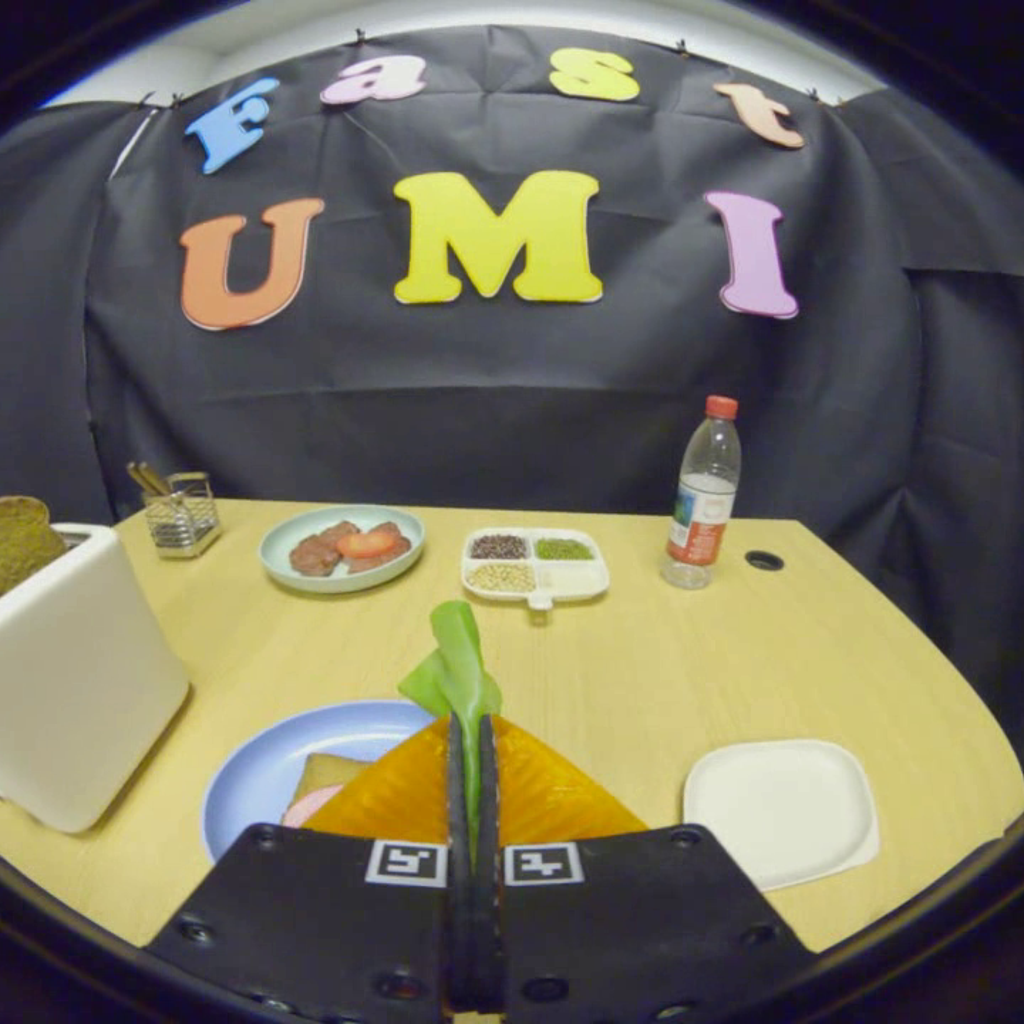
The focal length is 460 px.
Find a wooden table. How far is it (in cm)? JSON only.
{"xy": [706, 669], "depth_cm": 35.2}
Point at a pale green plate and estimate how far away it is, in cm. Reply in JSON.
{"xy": [343, 548], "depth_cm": 52.7}
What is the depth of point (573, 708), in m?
0.320
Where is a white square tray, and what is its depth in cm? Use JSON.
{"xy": [784, 811], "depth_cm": 18.2}
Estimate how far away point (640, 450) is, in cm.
77.8
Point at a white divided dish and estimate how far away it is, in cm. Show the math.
Pixel: (535, 565)
Opposite edges: (460, 569), (608, 569)
Size in the image = 608 − 460 = 148 px
Physical size ≈ 16.6 cm
Distance = focal length × physical size ÷ size in the image = 460 × 16.6 ÷ 148 = 51.6 cm
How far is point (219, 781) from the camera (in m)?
0.195
